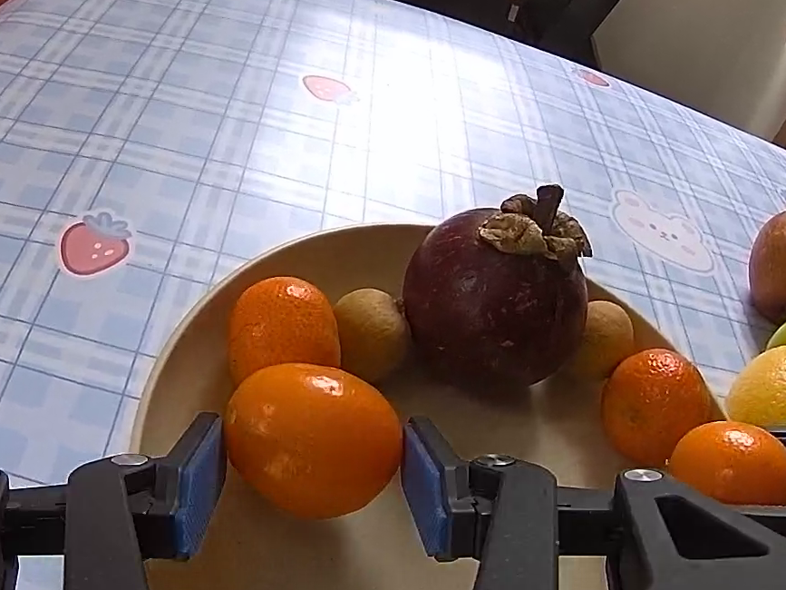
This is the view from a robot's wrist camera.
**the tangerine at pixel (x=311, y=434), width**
about 38 millimeters

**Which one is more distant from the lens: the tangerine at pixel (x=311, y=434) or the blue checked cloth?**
the blue checked cloth

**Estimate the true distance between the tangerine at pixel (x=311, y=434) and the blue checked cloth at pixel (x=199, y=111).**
about 205 millimeters

